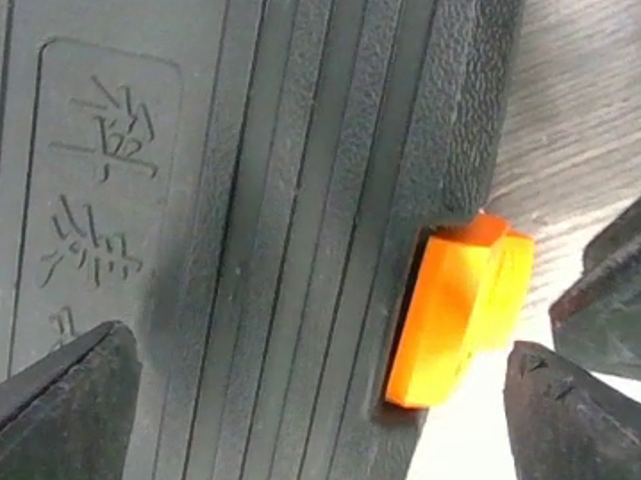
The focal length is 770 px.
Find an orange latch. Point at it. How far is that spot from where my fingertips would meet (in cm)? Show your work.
Where the fingertips would meet: at (317, 355), depth: about 14.9 cm
Orange latch: at (477, 257), depth: about 14.6 cm
Ahead = object depth - fingertip depth = 14.6 - 14.9 = -0.3 cm
Right of the fingertips: about 3.0 cm
Down from the fingertips: about -1.9 cm
Total distance = sqrt(ahead^2 + right^2 + down^2) = sqrt((-0.3)^2 + 3.0^2 + (-1.9)^2) = 3.6 cm
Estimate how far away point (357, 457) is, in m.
0.157
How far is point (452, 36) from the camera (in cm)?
13.5
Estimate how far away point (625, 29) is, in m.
0.192
